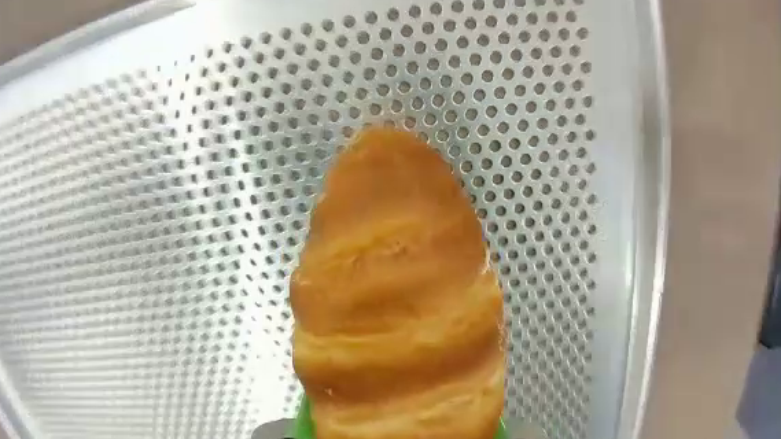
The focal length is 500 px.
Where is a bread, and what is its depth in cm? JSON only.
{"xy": [401, 364], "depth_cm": 9.6}
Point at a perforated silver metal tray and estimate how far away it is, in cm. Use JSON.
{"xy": [142, 162], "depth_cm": 19.7}
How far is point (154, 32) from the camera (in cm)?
17.5
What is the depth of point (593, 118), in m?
0.189
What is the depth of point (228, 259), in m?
0.215
